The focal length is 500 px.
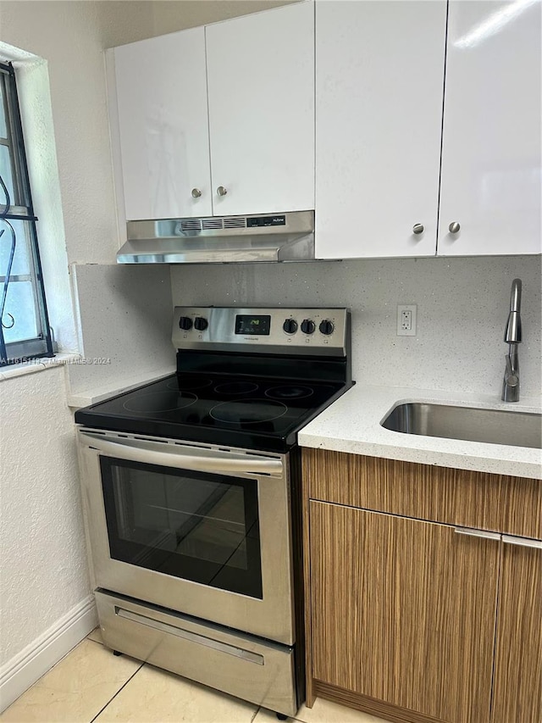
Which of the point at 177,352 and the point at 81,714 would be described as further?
the point at 177,352

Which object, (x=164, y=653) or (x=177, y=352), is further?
(x=177, y=352)

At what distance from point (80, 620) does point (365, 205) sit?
1752 millimetres

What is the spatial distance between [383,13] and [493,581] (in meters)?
1.49

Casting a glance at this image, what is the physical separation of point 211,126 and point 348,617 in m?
1.55

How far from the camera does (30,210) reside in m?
1.67

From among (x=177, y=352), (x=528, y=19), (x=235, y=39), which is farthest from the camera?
(x=177, y=352)

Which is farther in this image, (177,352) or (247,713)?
(177,352)

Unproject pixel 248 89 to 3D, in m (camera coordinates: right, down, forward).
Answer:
(-0.07, -0.84, 1.53)

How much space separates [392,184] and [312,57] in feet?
1.43

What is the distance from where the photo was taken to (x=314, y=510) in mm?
1396

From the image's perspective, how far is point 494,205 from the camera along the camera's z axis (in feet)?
4.27

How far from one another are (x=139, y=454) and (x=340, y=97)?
3.97ft

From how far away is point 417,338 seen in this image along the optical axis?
176cm

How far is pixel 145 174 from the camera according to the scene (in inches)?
68.4

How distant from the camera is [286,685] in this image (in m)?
1.46

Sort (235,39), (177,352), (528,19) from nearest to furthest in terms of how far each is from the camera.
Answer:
(528,19)
(235,39)
(177,352)

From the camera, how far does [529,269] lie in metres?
1.57

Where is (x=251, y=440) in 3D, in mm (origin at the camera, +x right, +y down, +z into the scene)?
(-54, 214, 1349)

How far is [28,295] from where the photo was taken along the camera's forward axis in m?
1.71

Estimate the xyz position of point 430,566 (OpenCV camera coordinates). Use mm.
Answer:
(412, 529, 1282)

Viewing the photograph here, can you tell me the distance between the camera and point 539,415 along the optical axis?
5.01 ft

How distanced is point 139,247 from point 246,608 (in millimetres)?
1234
